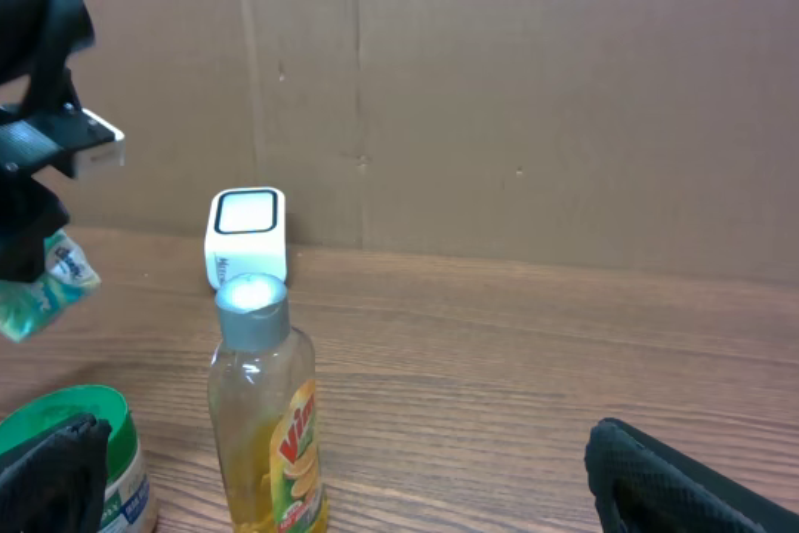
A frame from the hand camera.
Taking the bottle as the reference point, is the teal-and-white foil packet to the right or to the left in the picture?
=> left
If someone dragged the bottle to the teal-and-white foil packet, would that drag bring the object closer to the camera or farther from it?
=> farther
